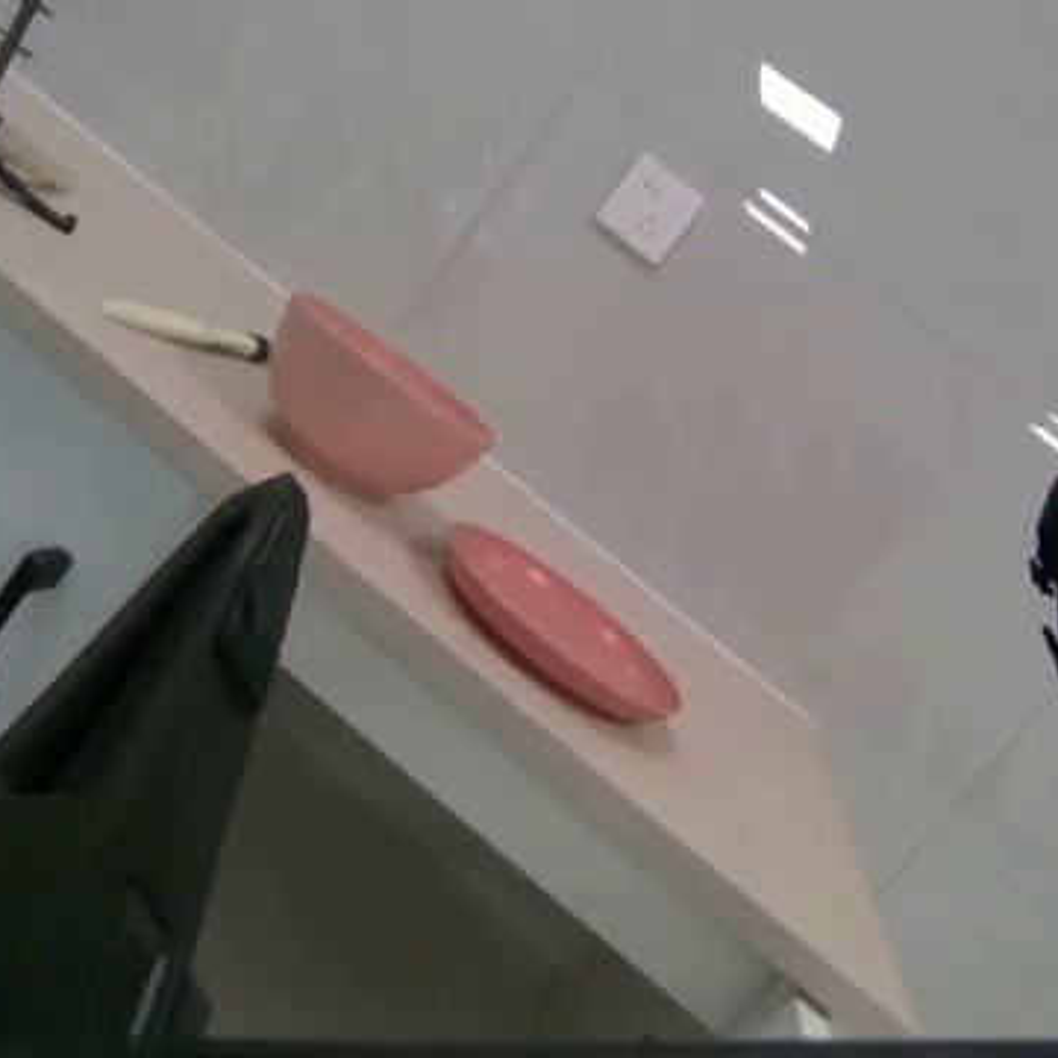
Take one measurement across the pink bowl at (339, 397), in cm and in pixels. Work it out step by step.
Physical size ≈ 12.0 cm
Endpoints: (273, 344), (443, 480)
Size in the image = √((443 − 273)² + (480 − 344)²) = 218 px
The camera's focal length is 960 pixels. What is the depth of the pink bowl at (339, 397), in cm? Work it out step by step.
Distance from the camera = focal length × physical size / size in the image = 960 × 12.0 / 218 = 52.8 cm
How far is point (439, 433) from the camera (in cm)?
52.1
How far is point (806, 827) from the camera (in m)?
0.591
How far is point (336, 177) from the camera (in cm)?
107.4
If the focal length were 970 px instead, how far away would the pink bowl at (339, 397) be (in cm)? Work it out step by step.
Distance from the camera = focal length × physical size / size in the image = 970 × 12.0 / 218 = 53.4 cm
